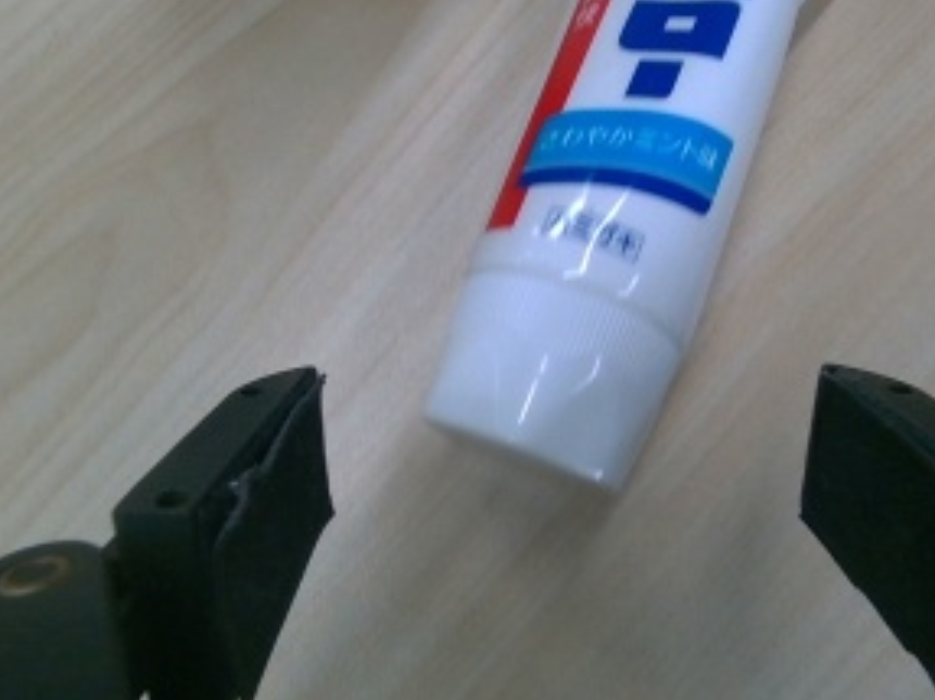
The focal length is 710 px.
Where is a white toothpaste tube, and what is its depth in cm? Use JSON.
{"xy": [588, 288], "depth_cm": 10.5}
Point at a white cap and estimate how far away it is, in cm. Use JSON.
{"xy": [558, 369], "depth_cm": 10.4}
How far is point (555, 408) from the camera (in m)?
0.103
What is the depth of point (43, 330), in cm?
14.4
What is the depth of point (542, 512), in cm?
14.2
